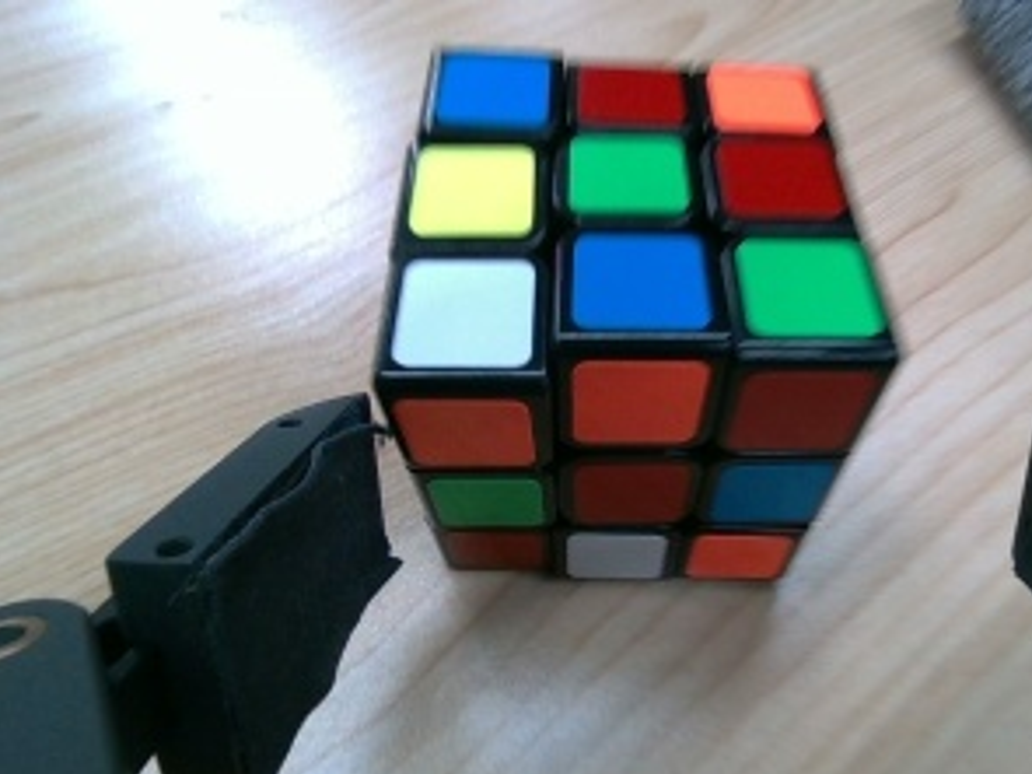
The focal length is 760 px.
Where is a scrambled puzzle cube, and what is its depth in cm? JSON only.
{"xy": [634, 358], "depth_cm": 8.2}
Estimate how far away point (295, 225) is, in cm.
16.6
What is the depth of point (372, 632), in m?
0.119
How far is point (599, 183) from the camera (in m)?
0.084
